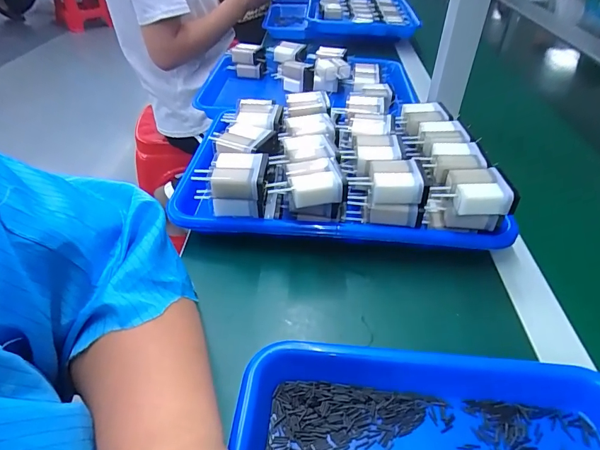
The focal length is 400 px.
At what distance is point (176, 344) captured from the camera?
0.745 ft

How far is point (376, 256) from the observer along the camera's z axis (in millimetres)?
387

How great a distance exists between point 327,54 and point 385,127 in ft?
1.157

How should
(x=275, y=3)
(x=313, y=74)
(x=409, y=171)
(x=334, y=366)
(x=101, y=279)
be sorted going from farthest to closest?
(x=275, y=3), (x=313, y=74), (x=409, y=171), (x=334, y=366), (x=101, y=279)

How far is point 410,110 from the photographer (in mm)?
468

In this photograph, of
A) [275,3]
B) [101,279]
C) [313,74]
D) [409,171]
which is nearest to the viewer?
[101,279]

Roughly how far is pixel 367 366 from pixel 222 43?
92.7 cm

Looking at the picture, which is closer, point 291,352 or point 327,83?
point 291,352

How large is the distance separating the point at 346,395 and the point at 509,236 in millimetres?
213

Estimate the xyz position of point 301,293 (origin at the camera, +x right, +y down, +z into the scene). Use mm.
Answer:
(1, 61, 356)

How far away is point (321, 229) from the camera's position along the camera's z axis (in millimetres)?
371

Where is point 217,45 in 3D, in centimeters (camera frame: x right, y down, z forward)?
(-20.4, -44.3, 100.0)

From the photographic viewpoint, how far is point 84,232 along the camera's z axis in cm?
23.4

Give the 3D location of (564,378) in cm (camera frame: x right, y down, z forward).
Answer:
(17.5, 10.1, 26.8)

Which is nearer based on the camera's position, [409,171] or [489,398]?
[489,398]

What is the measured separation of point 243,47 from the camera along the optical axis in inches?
29.36

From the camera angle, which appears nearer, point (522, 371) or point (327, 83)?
point (522, 371)

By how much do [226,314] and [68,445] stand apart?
0.169 metres

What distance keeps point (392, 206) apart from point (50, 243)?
263 millimetres

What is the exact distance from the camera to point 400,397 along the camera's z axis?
27.5 centimetres

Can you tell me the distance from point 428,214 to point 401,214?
0.154 feet

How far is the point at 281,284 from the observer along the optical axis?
362 millimetres

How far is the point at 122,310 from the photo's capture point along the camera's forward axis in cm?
22.7
